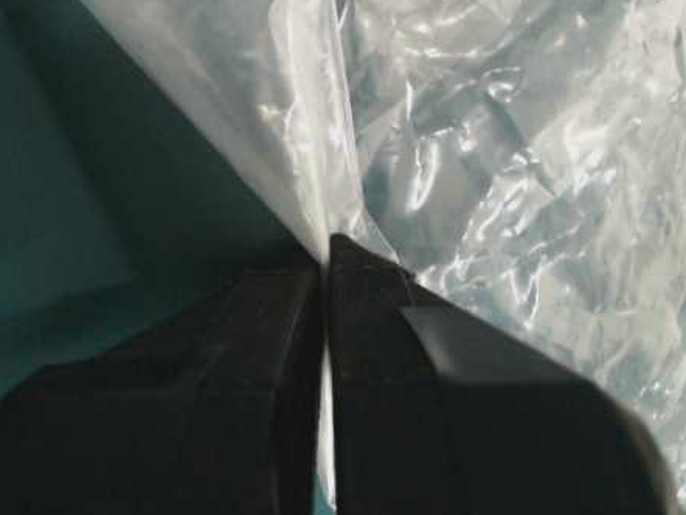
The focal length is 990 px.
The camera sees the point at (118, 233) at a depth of 11.1 centimetres.
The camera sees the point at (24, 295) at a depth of 10.5 centimetres.
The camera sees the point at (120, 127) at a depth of 11.3 centimetres.
